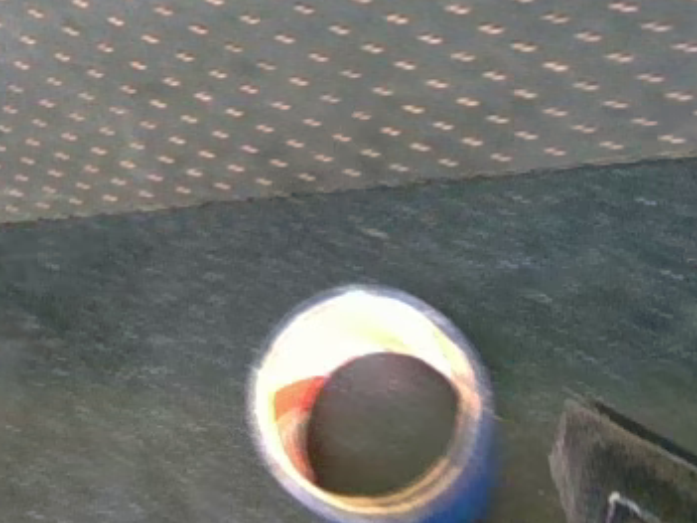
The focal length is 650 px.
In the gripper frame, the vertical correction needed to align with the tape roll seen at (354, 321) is 10 centimetres down.
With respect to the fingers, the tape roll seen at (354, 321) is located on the right.
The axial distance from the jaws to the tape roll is 16 centimetres.
